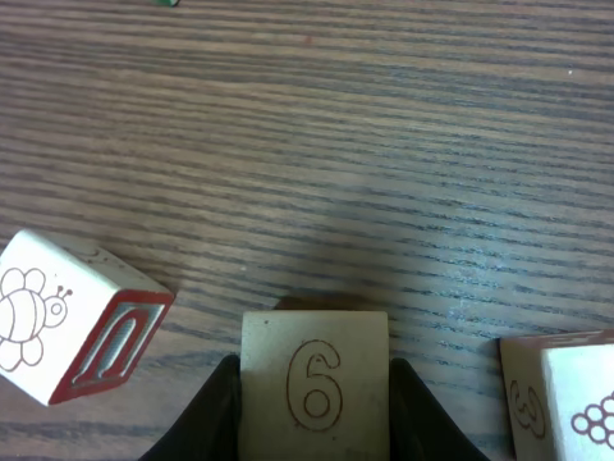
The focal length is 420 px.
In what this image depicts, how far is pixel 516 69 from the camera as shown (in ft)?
0.401

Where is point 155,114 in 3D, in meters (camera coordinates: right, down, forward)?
(-0.050, -0.038, 0.139)

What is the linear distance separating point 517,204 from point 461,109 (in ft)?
0.108

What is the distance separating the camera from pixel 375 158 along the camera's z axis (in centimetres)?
12.4

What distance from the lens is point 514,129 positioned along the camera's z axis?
119 millimetres

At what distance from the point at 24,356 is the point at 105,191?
5.7cm

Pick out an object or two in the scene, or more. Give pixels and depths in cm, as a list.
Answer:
- bee-picture cube [39, 314]: 9.8 cm

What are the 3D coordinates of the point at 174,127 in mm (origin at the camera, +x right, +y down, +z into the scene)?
(-43, -33, 137)

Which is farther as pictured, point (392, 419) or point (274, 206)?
point (274, 206)

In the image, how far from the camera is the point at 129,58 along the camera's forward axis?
0.145 m

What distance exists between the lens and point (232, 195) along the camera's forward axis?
0.423 feet

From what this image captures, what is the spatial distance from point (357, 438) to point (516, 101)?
0.338 feet

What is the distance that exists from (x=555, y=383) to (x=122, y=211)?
0.126 meters

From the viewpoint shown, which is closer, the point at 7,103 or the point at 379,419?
the point at 379,419

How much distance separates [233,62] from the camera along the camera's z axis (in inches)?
5.43

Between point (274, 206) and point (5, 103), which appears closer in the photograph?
point (274, 206)

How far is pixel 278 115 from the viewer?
0.432 feet

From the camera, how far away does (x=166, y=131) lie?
13.7cm
